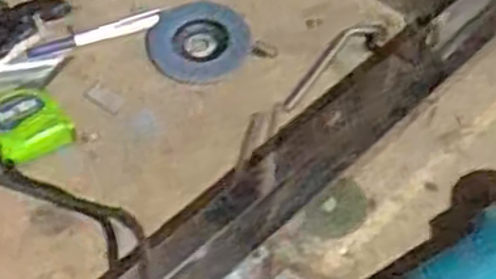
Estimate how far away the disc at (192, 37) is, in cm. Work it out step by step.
Edge pixels: (145, 43), (252, 43)
True size ≈ 10.5 cm
Apparent size = 252 − 145 = 107 px
Focal length ≈ 850 px
Depth = focal length × true size / apparent size = 850 × 10.5 / 107 = 83.4 cm
